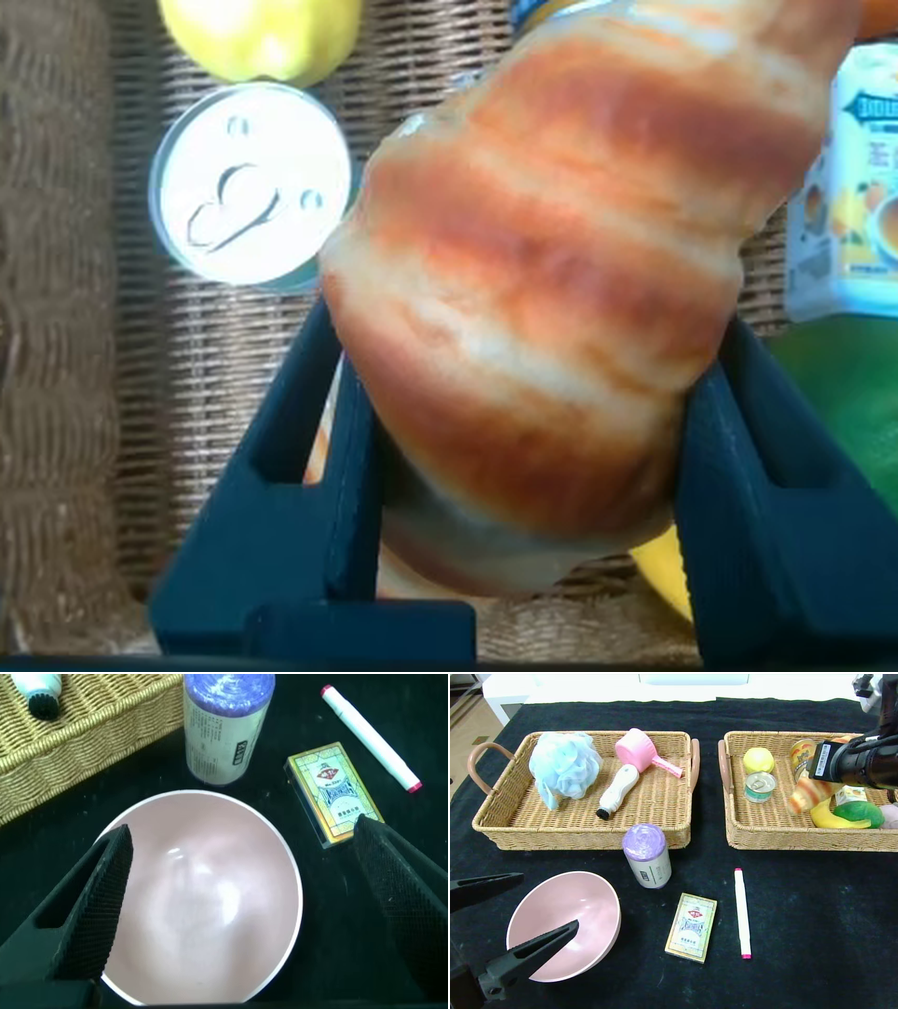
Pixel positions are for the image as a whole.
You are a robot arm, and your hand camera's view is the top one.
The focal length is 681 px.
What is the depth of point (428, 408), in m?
0.086
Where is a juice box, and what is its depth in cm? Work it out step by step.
Location: (887, 184)
Edge pixels: (882, 317), (889, 45)
Size in pixels = √((889 − 882)² + (317 − 45)²) = 272 px
Real size ≈ 8.0 cm
Distance from the camera = focal length × real size / size in pixels = 681 × 8.0 / 272 = 20.0 cm
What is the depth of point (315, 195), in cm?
21.0
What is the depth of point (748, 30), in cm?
8.6
